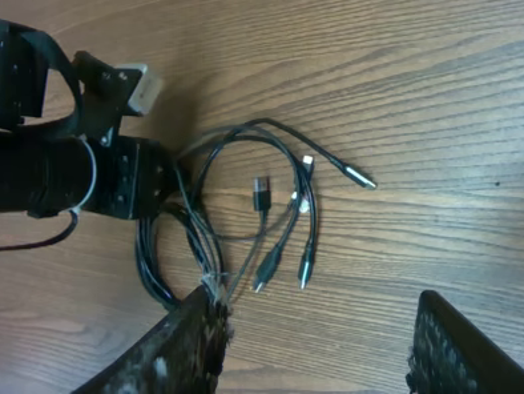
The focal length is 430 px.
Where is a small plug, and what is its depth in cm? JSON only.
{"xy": [269, 265], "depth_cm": 39.8}
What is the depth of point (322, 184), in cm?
38.2
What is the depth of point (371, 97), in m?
0.366
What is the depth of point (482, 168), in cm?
32.4
